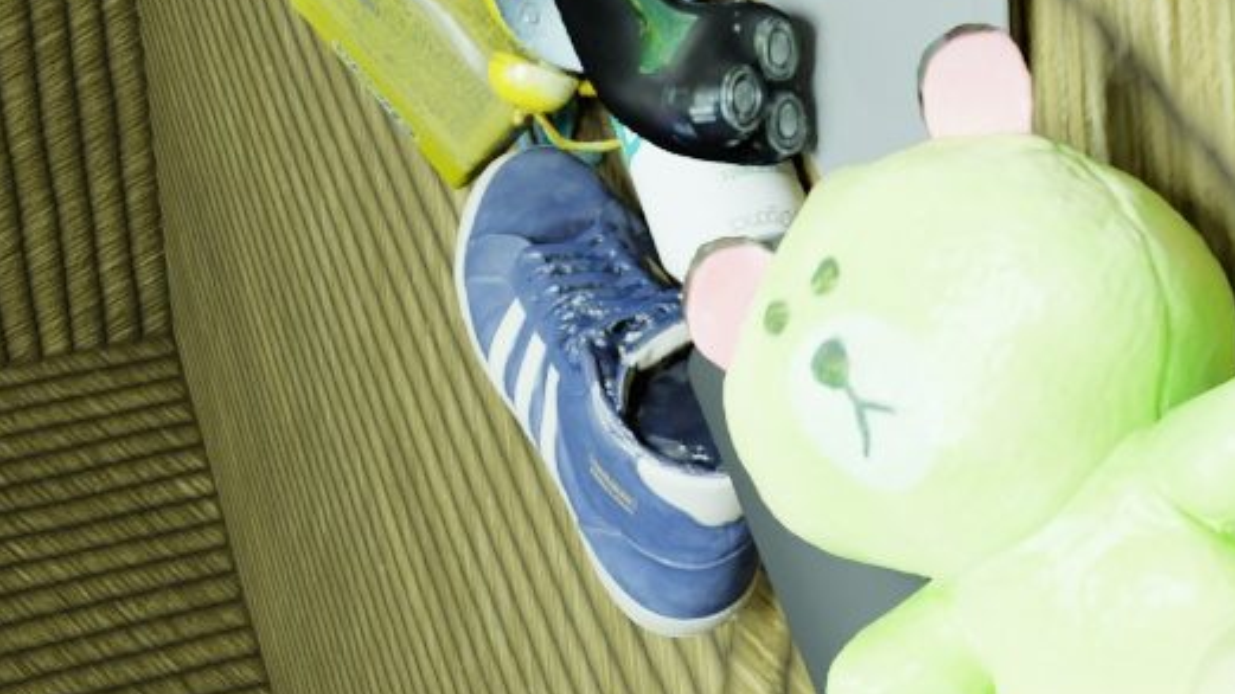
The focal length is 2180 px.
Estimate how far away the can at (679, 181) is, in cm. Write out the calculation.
Edges: (707, 4), (707, 249)
True span ≈ 8.7 cm
Apparent span = 249 - 4 = 245 px
Depth = focal length · true span / apparent span = 2180 · 8.7 / 245 = 77.4 cm
